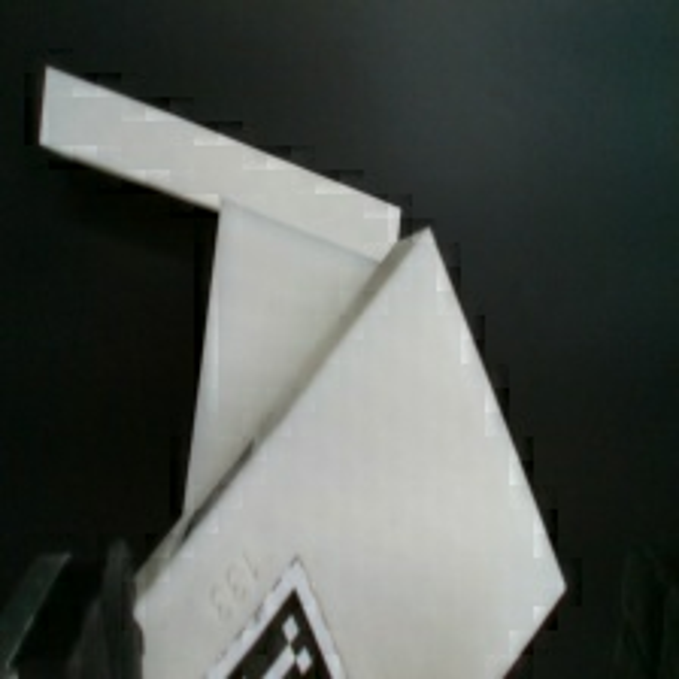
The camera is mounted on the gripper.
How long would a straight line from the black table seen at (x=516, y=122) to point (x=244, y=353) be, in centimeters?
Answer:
21.8 centimetres
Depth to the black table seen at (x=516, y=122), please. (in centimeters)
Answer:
28.9 centimetres
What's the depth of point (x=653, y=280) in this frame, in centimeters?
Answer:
31.0 centimetres
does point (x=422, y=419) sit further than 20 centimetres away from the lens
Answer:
no
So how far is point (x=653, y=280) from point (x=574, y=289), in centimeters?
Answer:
5.7 centimetres
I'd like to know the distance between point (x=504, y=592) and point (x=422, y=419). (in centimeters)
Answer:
3.0 centimetres
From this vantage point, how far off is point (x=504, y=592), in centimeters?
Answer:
11.1 centimetres
